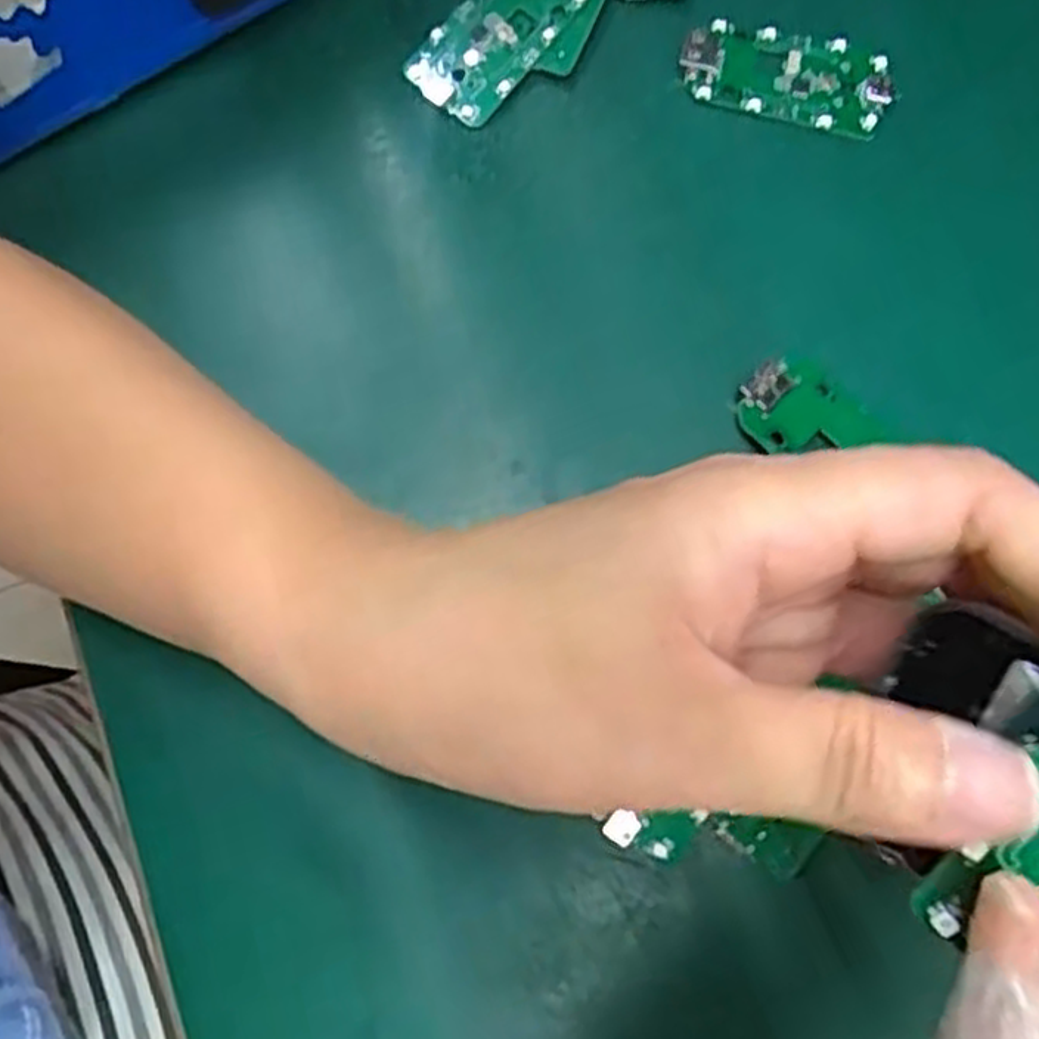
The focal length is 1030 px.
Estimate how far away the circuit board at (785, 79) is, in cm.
31.6
